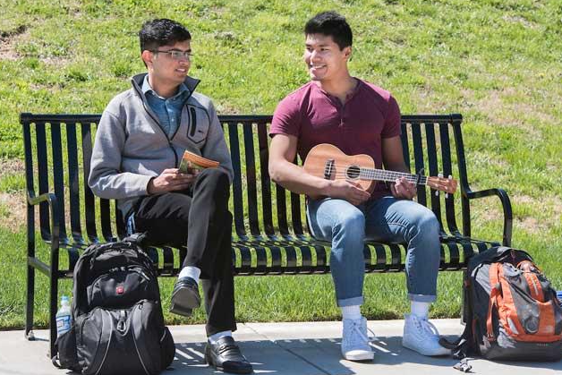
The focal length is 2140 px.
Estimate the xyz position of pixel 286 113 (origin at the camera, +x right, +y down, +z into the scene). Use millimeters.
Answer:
(31, -395, 11357)

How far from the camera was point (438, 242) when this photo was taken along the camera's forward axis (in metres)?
10.6

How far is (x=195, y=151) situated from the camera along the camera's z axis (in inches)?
436

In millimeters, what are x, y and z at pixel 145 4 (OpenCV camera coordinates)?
(-1822, -2466, 28706)

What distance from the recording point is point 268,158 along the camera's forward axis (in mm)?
12249

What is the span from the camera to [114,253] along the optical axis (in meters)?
9.78

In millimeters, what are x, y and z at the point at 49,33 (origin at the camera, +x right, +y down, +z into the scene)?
(-2869, -1909, 26490)

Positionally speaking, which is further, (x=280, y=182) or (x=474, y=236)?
(x=474, y=236)

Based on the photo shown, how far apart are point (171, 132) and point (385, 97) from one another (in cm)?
147

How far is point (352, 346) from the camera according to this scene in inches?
402

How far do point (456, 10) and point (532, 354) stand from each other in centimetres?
2119

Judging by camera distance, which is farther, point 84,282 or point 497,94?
point 497,94

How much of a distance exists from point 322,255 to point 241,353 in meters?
1.24

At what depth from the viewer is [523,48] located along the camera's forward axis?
2910cm

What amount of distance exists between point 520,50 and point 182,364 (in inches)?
773

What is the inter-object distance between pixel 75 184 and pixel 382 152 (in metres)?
1.74

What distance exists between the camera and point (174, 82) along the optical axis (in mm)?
11021

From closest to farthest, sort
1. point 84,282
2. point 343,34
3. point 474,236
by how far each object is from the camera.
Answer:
point 84,282 → point 343,34 → point 474,236

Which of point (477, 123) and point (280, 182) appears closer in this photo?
point (280, 182)

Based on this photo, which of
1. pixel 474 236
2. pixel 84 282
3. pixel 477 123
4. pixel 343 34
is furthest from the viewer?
pixel 477 123

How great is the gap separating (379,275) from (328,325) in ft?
10.4

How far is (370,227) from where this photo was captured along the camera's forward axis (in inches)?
442

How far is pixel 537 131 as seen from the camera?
2450cm
